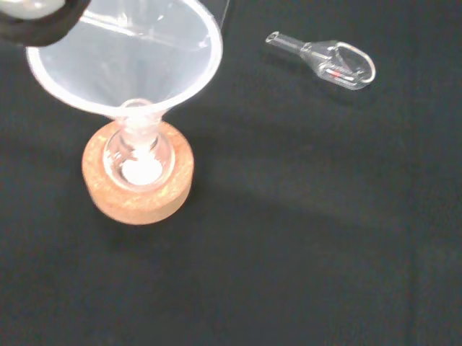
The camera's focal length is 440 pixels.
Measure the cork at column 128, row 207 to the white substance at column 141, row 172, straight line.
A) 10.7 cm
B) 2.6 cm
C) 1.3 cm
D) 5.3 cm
B) 2.6 cm
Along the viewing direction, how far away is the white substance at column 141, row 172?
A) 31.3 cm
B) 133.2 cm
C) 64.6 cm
A) 31.3 cm
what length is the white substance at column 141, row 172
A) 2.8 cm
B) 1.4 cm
A) 2.8 cm
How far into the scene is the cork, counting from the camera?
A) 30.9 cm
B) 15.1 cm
A) 30.9 cm
